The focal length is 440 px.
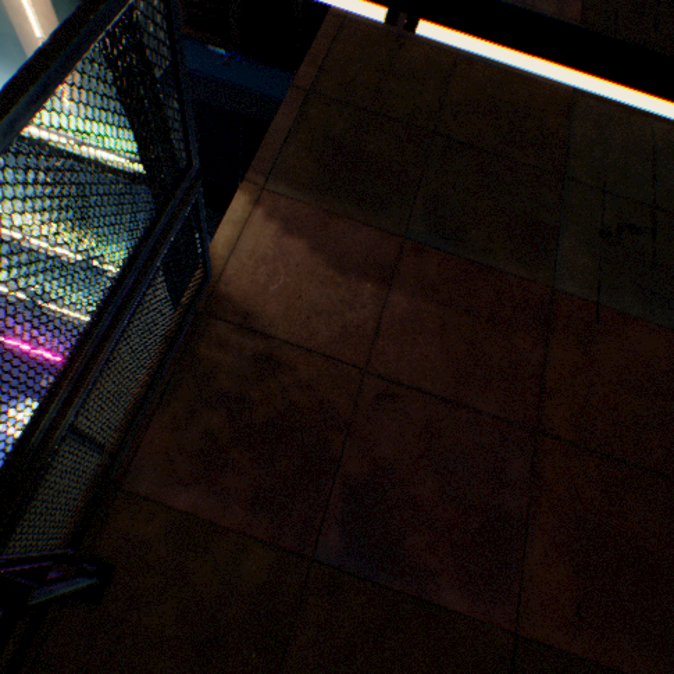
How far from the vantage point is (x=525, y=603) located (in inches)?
131

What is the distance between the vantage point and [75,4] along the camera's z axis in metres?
10.9

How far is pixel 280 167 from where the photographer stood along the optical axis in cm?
455

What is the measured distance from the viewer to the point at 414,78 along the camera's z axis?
18.0 ft

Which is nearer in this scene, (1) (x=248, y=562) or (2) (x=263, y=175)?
(1) (x=248, y=562)

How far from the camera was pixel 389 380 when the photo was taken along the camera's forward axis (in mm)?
3838

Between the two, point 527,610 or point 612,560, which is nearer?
point 527,610

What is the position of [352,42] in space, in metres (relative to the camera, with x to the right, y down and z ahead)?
(0.17, -3.62, 5.54)

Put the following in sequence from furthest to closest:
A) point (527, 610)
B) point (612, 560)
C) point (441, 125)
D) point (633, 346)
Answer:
1. point (441, 125)
2. point (633, 346)
3. point (612, 560)
4. point (527, 610)

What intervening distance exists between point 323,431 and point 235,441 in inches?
27.4

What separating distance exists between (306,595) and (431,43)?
20.7 ft

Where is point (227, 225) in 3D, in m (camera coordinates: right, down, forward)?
(-1.05, -1.05, 4.15)

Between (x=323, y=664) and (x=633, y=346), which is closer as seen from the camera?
(x=323, y=664)

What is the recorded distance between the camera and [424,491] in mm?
3520

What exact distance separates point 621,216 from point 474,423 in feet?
10.2

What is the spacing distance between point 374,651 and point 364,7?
4416mm

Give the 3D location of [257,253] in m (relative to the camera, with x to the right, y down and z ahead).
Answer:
(-0.75, -0.78, 4.09)

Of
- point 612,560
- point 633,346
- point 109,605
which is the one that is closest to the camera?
point 109,605

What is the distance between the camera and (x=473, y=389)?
3.95 m

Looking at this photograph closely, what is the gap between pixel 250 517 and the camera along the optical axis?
3.19m

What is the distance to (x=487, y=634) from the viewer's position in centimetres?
320

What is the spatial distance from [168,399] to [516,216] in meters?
3.93

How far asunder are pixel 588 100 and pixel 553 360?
3738 millimetres
